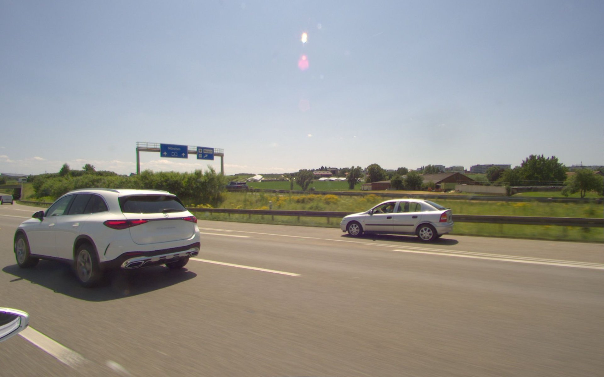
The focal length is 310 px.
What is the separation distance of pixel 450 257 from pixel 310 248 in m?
3.87

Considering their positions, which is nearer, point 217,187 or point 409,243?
point 409,243

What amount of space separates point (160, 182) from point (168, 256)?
113 ft

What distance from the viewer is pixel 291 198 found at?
87.7 ft

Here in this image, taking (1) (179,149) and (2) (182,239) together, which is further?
(1) (179,149)

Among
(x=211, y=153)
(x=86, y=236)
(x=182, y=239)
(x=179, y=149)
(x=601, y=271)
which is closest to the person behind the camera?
(x=182, y=239)

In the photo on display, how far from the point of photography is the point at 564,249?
9.08 metres

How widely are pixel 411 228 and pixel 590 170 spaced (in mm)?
64881

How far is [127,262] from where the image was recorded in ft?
14.3

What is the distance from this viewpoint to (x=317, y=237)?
11989mm

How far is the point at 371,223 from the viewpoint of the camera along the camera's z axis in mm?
11672

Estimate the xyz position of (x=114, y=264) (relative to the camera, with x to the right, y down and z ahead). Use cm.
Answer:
(-285, 102, 467)

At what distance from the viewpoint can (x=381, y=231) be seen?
36.5ft

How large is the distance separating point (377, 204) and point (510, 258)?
14.3 metres

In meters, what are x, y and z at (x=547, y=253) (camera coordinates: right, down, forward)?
(6.72, 1.57, 8.47)

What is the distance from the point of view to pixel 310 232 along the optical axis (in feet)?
44.8

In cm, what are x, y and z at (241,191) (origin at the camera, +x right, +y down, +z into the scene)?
(-699, -31, 3559)

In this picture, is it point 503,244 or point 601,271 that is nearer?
point 601,271

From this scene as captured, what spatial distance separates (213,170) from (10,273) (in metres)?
27.9

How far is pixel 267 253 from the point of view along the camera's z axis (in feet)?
27.6

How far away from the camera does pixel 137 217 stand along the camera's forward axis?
4.65 metres

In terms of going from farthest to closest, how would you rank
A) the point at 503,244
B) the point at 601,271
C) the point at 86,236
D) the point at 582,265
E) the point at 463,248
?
the point at 503,244 > the point at 463,248 > the point at 582,265 > the point at 601,271 > the point at 86,236

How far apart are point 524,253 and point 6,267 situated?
504 inches
